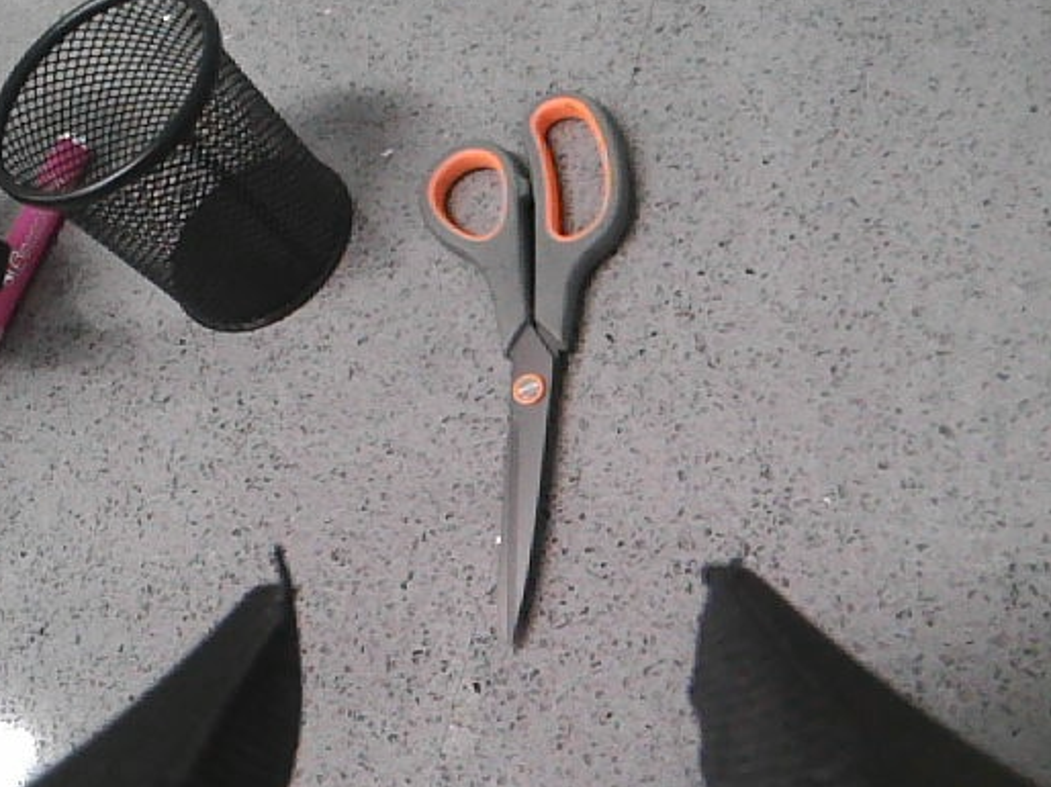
Measure the width of the bin @ (180, 152) from the image. Give it in mm. Roughly is fine. Leave out the unit. Answer: 75
Estimate how far from the lens the bin @ (180, 152) is. Give it in mm. Roughly is fine. Leave out the unit. Answer: 312
